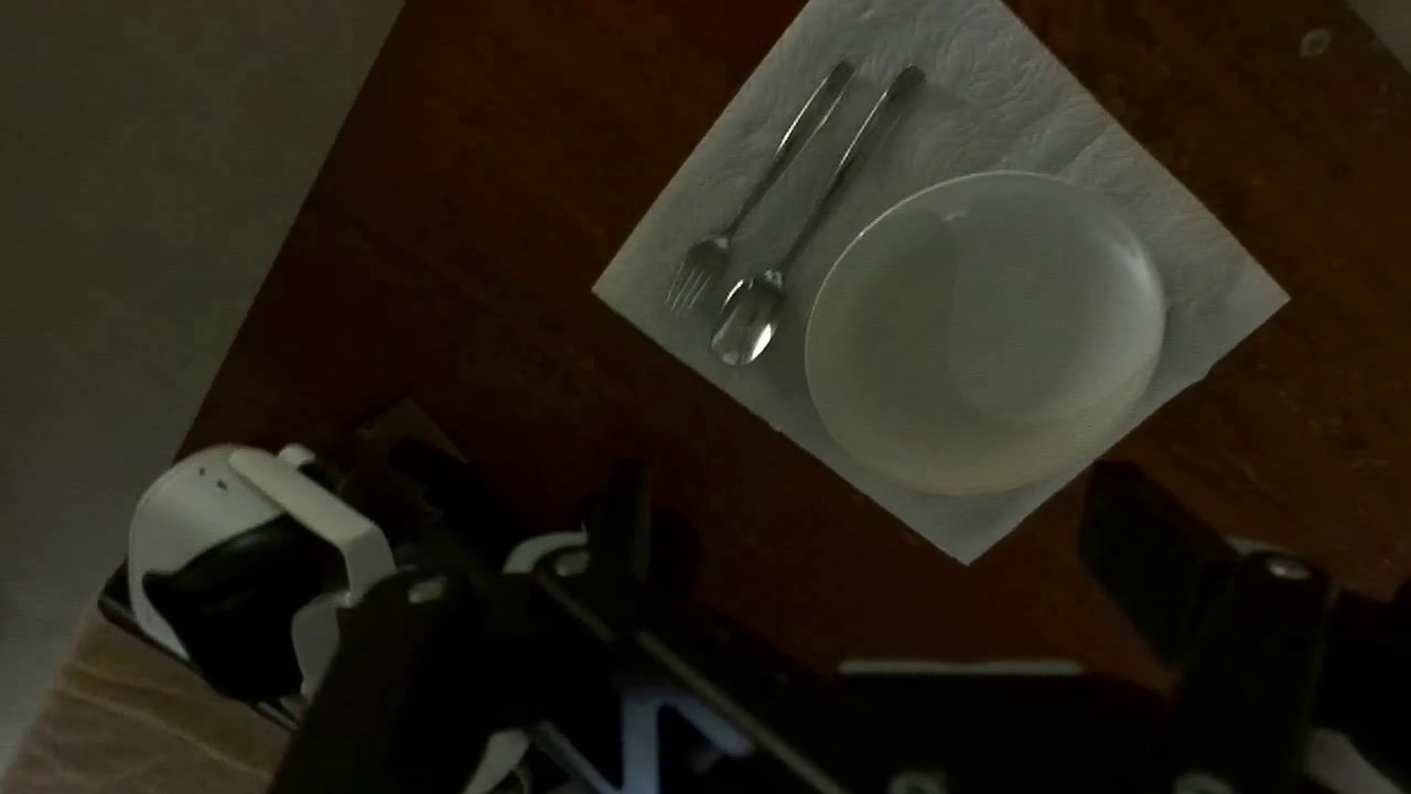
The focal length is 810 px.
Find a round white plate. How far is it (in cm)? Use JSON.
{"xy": [987, 318], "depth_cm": 51.7}
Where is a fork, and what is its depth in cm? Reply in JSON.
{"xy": [702, 266], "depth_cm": 51.6}
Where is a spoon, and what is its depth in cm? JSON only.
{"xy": [746, 323], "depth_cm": 53.5}
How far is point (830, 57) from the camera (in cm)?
45.7
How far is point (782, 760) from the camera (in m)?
0.07
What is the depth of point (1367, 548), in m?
0.60
